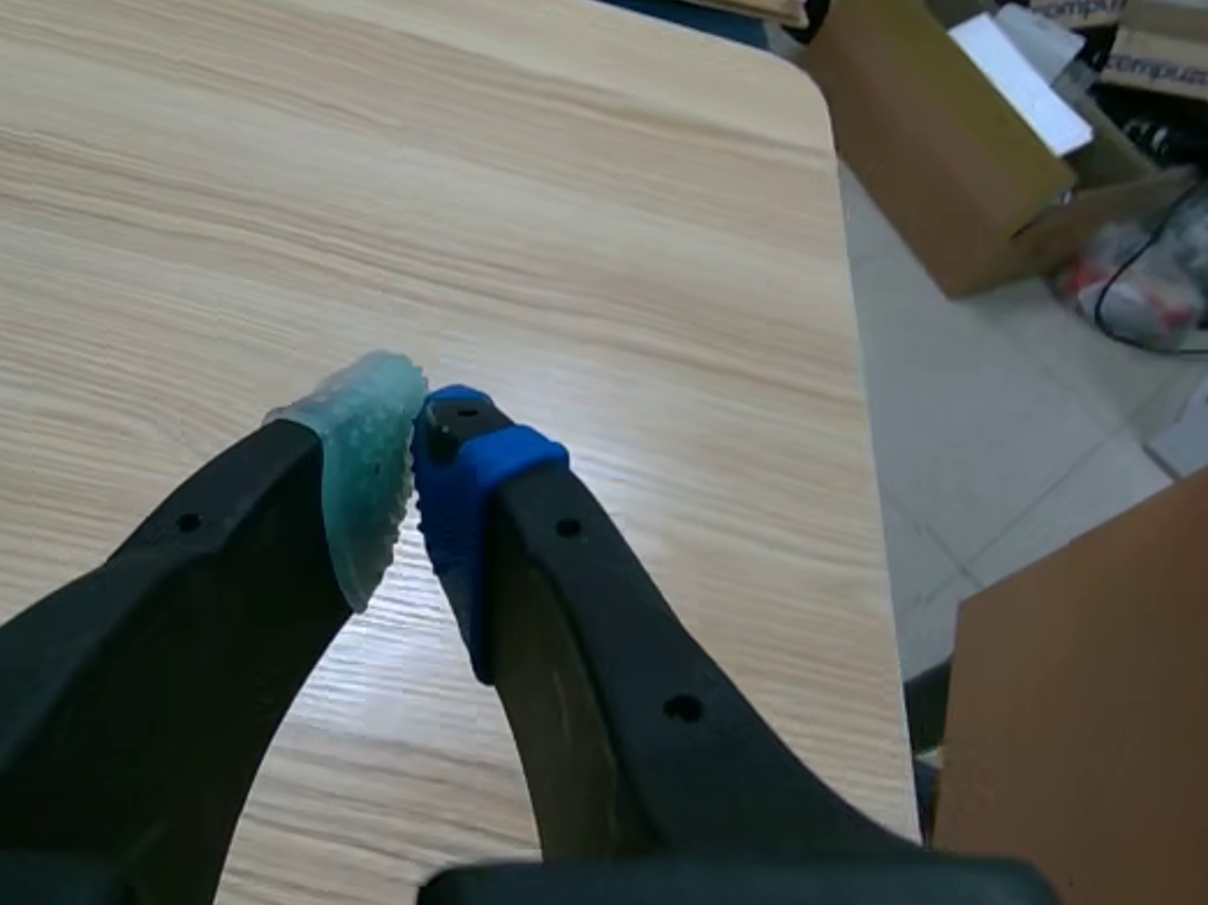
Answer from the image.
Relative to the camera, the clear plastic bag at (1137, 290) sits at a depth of 1.617 m.
